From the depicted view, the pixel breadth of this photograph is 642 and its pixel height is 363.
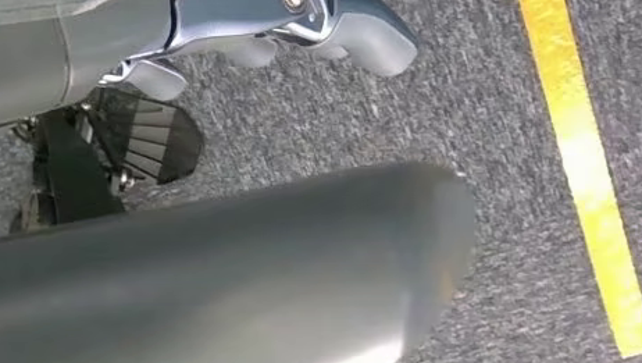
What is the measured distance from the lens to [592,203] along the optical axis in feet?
2.15

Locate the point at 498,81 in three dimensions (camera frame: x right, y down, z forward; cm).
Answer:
(17.0, -9.7, 60.5)

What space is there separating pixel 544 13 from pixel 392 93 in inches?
6.09

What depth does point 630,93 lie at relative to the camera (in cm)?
61.5

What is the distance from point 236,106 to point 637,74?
1.277 ft

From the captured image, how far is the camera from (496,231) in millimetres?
662

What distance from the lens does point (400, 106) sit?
608 mm

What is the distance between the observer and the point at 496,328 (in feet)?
2.31

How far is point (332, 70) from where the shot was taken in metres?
0.59

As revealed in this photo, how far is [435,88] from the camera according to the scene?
60.3 cm

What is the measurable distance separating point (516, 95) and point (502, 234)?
0.495 feet

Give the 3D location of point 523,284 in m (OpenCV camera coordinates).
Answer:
(0.223, 0.115, 0.685)

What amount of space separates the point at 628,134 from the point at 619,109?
30 mm

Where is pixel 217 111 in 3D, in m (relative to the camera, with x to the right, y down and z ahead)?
(-0.107, -0.071, 0.611)

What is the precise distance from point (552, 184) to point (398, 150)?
167 millimetres

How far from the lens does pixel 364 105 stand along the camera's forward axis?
60.7 centimetres

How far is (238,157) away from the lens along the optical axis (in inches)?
24.46
